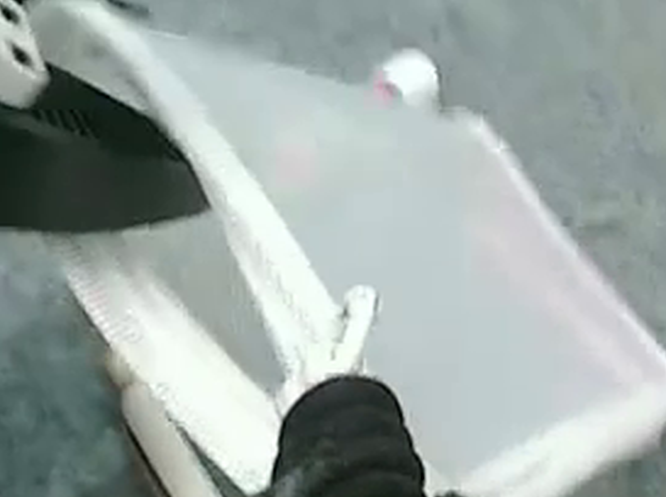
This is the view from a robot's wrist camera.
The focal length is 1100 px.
Give the depth of point x=391, y=59 relative to the camera. In centimeters, please. Leave out the unit.
Answer: 44.5
Let me know the depth of point x=359, y=468. In centimeters, please. Leave out the unit.
Answer: 12.5
Tell me if point x=550, y=154 is nearer to the camera than 80 centimeters. Return a boolean.
Answer: True
What depth does the camera see point x=572, y=140 at? In centimeters, please. Leave out the unit.
Answer: 45.7
